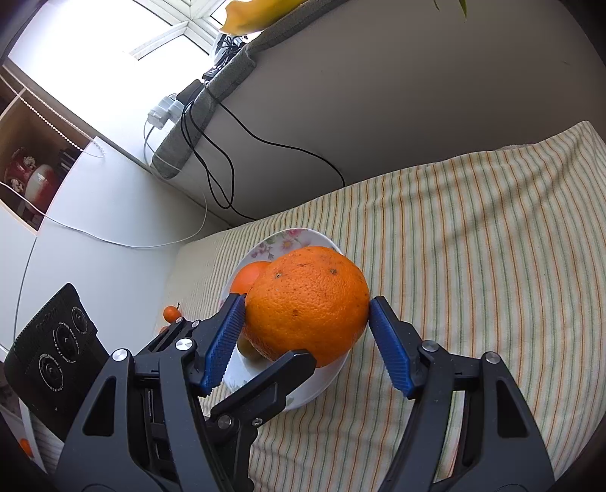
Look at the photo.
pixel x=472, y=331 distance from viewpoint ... 4.7 inches
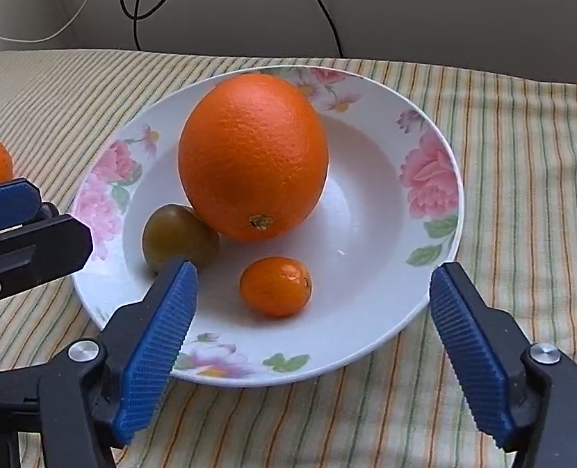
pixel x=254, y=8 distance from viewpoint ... 16.5 inches
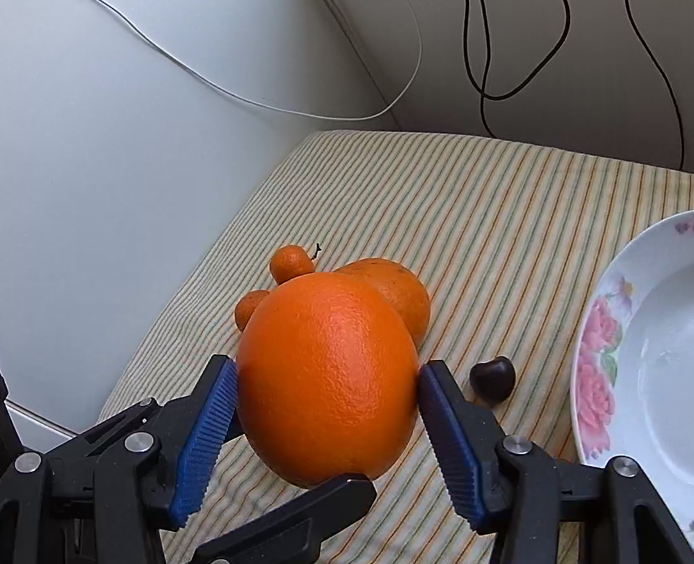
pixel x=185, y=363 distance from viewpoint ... 13.2 inches
